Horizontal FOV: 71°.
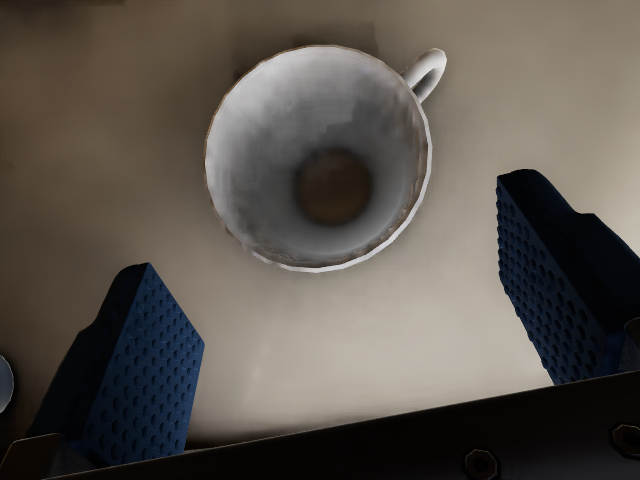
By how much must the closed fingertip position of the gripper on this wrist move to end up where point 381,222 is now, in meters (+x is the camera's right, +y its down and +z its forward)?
(0.024, -0.017, 0.066)

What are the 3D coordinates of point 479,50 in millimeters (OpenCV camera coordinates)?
(78, -92, 220)

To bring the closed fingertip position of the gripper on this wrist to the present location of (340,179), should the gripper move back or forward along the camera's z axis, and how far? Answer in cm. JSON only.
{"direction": "forward", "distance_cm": 8.9}

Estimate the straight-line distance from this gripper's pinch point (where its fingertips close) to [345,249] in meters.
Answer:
0.07

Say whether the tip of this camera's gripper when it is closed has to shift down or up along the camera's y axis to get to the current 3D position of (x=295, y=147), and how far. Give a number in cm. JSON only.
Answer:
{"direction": "up", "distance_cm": 5.3}

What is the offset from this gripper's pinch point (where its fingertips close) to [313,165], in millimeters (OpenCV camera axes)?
(-6, -46, 92)

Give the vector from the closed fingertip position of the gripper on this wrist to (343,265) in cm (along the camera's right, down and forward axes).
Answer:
(0.5, 0.0, 2.9)

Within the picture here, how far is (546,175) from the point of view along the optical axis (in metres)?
0.21

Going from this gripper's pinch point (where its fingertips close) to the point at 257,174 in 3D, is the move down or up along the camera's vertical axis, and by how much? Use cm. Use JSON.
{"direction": "up", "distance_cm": 3.9}

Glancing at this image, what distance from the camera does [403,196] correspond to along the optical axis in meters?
0.19

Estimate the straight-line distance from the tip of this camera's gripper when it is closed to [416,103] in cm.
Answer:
7.2

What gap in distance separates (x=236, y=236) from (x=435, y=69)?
101 millimetres

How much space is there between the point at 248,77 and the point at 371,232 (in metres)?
0.08

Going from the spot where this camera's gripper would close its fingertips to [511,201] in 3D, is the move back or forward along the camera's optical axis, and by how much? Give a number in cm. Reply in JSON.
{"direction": "back", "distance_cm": 2.5}

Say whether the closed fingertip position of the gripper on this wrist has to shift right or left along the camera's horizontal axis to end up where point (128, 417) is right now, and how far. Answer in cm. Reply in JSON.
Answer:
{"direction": "left", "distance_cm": 4.6}

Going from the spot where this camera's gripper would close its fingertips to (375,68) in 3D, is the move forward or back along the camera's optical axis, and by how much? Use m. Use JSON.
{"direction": "forward", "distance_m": 0.035}

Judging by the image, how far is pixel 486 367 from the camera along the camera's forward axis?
8.12 inches

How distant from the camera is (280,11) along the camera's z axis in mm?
239

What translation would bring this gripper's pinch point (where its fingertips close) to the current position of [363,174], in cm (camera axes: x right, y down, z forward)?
(1.8, -4.1, 8.7)

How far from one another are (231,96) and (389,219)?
82 mm
